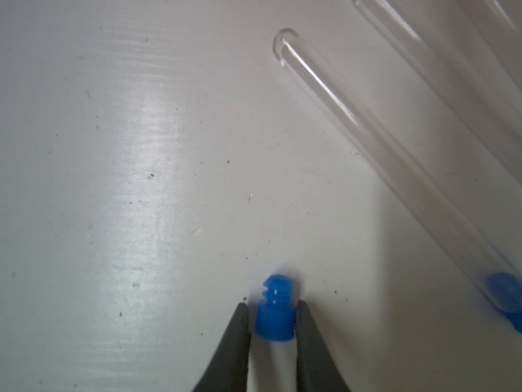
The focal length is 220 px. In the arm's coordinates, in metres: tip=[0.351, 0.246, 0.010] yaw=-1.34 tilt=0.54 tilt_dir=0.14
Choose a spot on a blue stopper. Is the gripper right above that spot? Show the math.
Blue stopper: at (276, 308)
Where the gripper would land: (268, 317)
Gap right in the picture ≈ 0.002 m
Gap up in the picture ≈ 0.006 m
Picture right, in the arm's axes = (cos(yaw), sin(yaw)) = (cos(-1.34), sin(-1.34)) = (0.229, -0.973)
Picture up, in the arm's axes = (-sin(yaw), cos(yaw)) = (0.973, 0.229)
Move = gap right × picture right + gap up × picture up = 0.002 × (0.229, -0.973) + 0.006 × (0.973, 0.229) = (0.006, -0.001) m
Target = tip + move = (0.351, 0.246) + (0.006, -0.001) = (0.357, 0.245) m
Distance to move = √(0.006² + (-0.001)²) = 0.006 m
Lined up (within 0.02 m)? 0.006 < 0.02, so yes
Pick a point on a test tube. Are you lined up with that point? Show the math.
Test tube: at (511, 289)
Where the gripper would land: (268, 317)
Gap right in the picture ≈ 0.113 m
Gap up in the picture ≈ 0.009 m
Picture right, in the arm's axes = (cos(yaw), sin(yaw)) = (cos(-1.34), sin(-1.34)) = (0.229, -0.973)
Picture up, in the arm's axes = (-sin(yaw), cos(yaw)) = (0.973, 0.229)
Move = gap right × picture right + gap up × picture up = 0.113 × (0.229, -0.973) + 0.009 × (0.973, 0.229) = (0.035, -0.108) m
Target = tip + move = (0.351, 0.246) + (0.035, -0.108) = (0.386, 0.138) m
Distance to move = √(0.035² + (-0.108)²) = 0.114 m
Lined up (within 0.02 m)? 0.114 ≥ 0.02, so no
